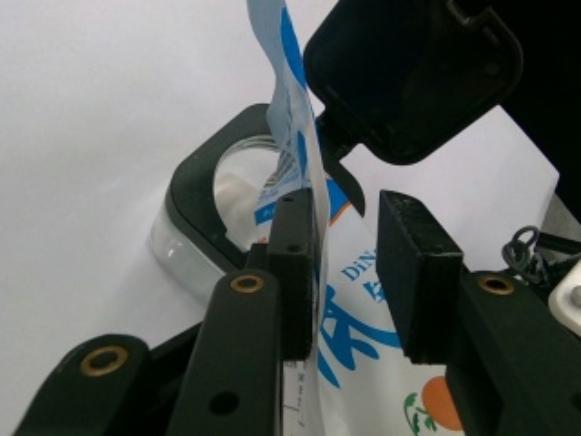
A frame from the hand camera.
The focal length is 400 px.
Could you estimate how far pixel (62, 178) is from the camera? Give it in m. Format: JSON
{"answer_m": 0.212}
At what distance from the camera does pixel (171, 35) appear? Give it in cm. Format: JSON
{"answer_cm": 27.1}
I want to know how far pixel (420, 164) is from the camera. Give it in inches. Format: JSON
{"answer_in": 13.2}
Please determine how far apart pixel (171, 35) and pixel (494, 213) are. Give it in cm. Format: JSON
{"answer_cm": 30.6}
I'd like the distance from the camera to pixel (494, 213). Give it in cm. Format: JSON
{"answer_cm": 35.5}
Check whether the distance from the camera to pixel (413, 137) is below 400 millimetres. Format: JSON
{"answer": true}
